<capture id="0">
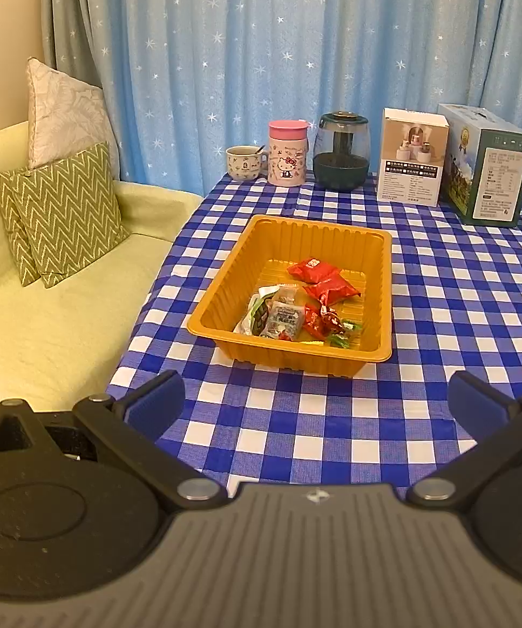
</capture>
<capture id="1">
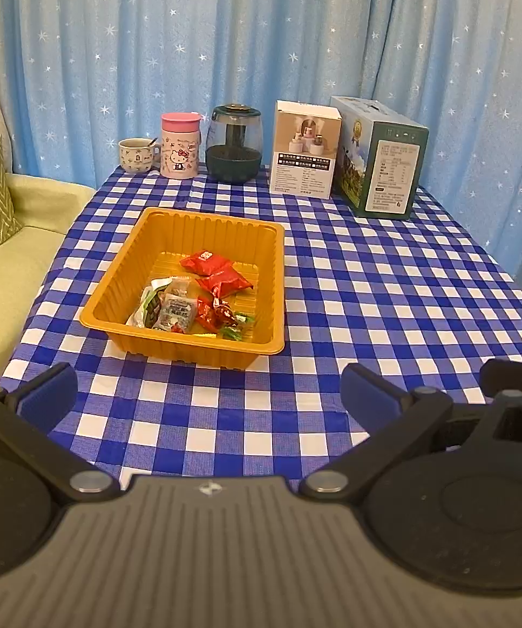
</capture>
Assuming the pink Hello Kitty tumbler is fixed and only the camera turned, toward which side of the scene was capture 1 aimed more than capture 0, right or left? right
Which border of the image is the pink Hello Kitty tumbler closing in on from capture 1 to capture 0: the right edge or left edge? right edge
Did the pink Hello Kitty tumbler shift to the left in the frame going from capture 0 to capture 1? yes
